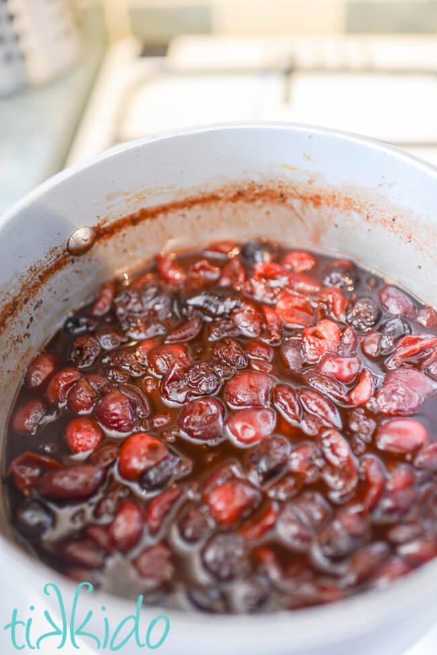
In the real world, how long is the cooked cherry at <71, 482>?
Answer:
2.2 cm.
Report the longest visible dimension of the red cherry at <338, 465>.
Answer:
2.3 cm.
